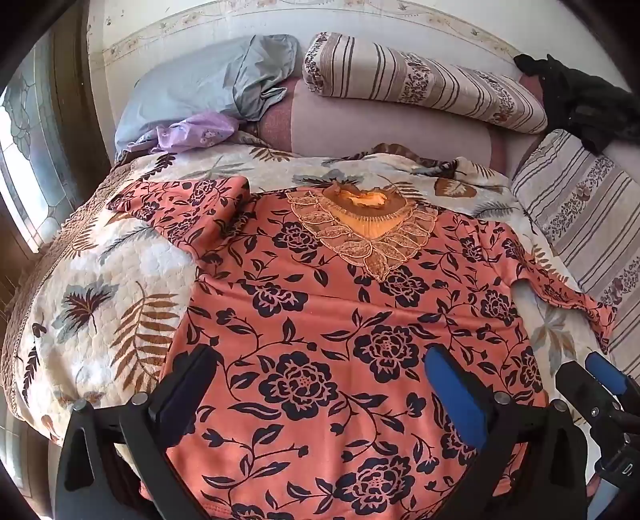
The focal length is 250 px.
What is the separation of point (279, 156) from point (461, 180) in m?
0.51

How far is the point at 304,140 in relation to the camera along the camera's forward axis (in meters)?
0.60

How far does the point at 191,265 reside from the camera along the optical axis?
331 millimetres

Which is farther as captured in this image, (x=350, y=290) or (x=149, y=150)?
(x=149, y=150)

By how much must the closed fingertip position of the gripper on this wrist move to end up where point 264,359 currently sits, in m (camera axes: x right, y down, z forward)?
(-0.057, 0.055, 0.113)

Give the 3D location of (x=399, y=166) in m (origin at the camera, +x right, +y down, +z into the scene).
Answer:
(0.214, -0.288, 0.581)

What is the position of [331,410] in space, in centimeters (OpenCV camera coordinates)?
(1.1, 13.0, 21.0)

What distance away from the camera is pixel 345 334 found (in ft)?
0.89

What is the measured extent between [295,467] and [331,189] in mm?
446

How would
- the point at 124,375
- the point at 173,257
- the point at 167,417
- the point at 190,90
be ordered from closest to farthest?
the point at 167,417 → the point at 124,375 → the point at 173,257 → the point at 190,90

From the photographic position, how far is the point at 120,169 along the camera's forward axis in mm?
521

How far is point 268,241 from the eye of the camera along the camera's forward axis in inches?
14.49

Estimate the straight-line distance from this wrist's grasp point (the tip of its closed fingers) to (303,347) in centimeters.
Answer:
13.3

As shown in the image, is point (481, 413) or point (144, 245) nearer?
point (481, 413)

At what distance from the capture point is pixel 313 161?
0.58 m

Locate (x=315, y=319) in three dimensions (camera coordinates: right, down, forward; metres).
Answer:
(-0.004, 0.051, 0.280)

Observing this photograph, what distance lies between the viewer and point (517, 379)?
224 millimetres

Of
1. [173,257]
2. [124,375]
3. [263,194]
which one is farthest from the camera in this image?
[263,194]

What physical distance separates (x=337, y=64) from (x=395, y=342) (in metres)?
0.58

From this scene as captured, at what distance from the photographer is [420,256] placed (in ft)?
1.21

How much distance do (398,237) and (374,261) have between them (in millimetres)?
77

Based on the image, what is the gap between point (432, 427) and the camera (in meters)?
0.20

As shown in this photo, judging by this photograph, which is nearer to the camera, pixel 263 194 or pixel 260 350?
pixel 260 350

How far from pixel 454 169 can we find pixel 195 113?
2.430ft

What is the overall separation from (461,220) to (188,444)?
0.56m

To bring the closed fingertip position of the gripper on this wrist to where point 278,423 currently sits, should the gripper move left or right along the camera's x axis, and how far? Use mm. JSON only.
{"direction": "left", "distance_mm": 38}

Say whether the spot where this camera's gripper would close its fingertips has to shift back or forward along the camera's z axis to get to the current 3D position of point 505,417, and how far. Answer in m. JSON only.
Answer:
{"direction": "back", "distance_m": 0.078}
